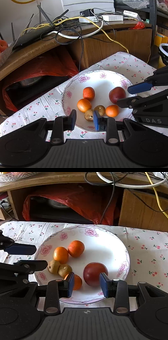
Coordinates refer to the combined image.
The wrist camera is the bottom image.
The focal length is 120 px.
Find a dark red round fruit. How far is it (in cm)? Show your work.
Pixel: (95, 274)
Opposite edges: (86, 283), (102, 263)
Apparent span = √((102 - 86)² + (283 - 263)²) = 26 px
Actual span ≈ 4.1 cm
Distance = focal length · actual span / apparent span = 120 · 4.1 / 26 = 18.9 cm
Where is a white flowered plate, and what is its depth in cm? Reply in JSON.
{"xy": [103, 245], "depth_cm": 26.2}
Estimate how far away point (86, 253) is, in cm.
25.6
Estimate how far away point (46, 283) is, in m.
0.192
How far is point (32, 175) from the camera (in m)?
0.304
